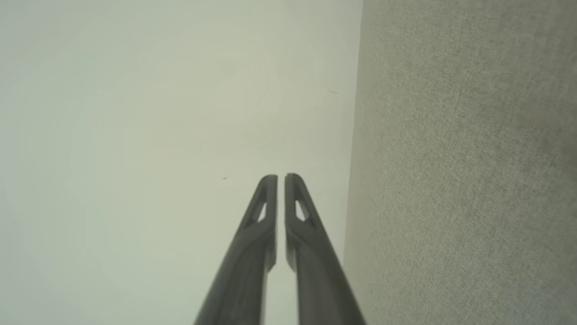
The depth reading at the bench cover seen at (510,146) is 0.145 m.
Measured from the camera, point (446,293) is 0.203 m away.
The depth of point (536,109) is 0.130 m.
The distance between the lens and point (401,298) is 0.274 m.
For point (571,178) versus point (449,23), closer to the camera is point (571,178).
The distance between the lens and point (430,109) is 0.213 m.
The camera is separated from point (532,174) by 0.133 m.
